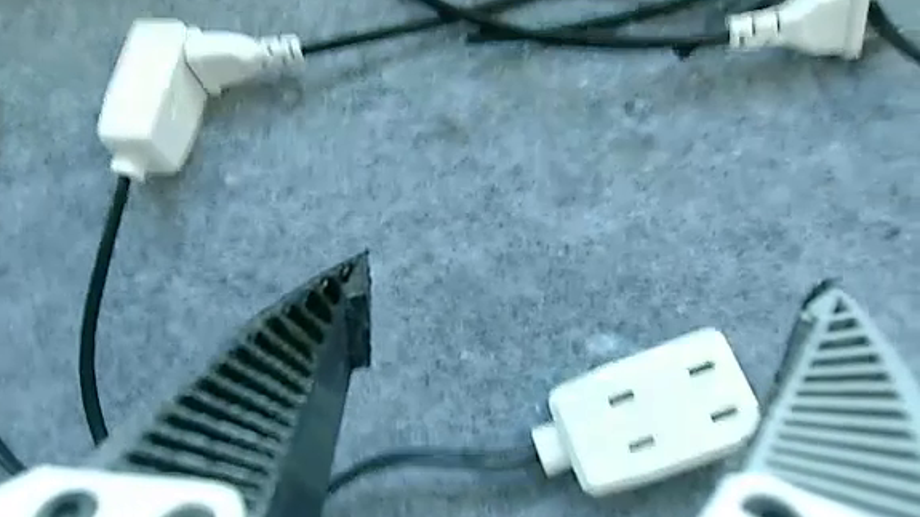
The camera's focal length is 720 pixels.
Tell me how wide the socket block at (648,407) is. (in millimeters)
My estimate is 30 mm.
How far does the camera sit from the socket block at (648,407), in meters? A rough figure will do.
Its depth is about 0.18 m.
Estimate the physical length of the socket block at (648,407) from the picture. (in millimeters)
56 mm.
